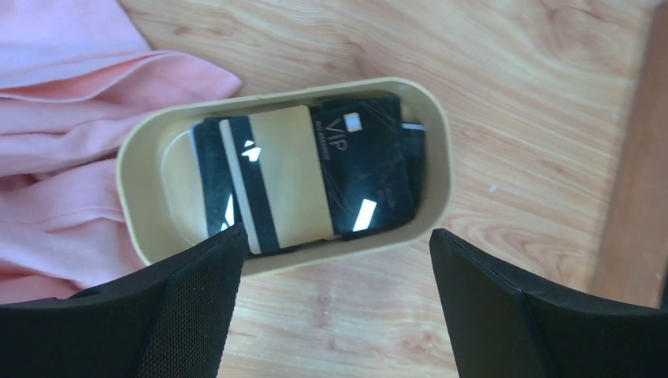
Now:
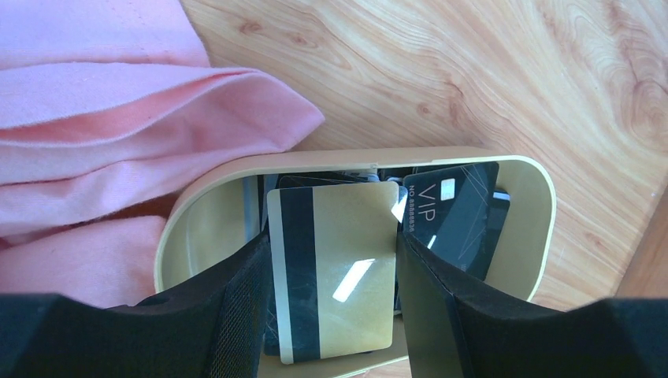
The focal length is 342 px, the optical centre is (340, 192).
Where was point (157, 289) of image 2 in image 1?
[119, 196]
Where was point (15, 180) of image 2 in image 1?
[31, 128]
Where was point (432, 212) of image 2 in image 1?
[344, 142]
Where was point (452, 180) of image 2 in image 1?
[355, 114]
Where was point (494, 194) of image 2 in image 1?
[403, 125]
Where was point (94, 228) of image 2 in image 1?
[85, 166]
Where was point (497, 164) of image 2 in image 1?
[397, 97]
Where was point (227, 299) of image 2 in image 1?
on the gripper
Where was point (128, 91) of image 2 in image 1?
[87, 69]
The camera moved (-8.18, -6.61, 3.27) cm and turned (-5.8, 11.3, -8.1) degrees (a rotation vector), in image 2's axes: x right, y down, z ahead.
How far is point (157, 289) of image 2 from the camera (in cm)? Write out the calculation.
Match in image 1: (119, 196)
Lens distortion: small
Without the rotation = (119, 196) rotated by (5.8, -11.3, 8.1) degrees = (10, 117)
Shift in y = 117 - 289 = -172 px
Pixels from centre = 117 - 192 = -75 px
Depth = (focal length * move down - pixels from centre * move ahead) / shift = (342 * (-6.61) - (-75) * 3.27) / (-172) = (-2260.62 - (-245.25)) / (-172) = -2015.37 / (-172) = 11.7 cm
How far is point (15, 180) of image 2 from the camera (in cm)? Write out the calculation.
Match in image 1: (31, 128)
Lens distortion: small
Without the rotation = (31, 128) rotated by (5.8, -11.3, 8.1) degrees = (-116, 9)
Shift in y = 9 - 180 = -171 px
Pixels from centre = 9 - 192 = -183 px
Depth = (focal length * move down - pixels from centre * move ahead) / shift = (342 * (-6.61) - (-183) * 3.27) / (-171) = (-2260.62 - (-598.41)) / (-171) = -1662.21 / (-171) = 9.7 cm
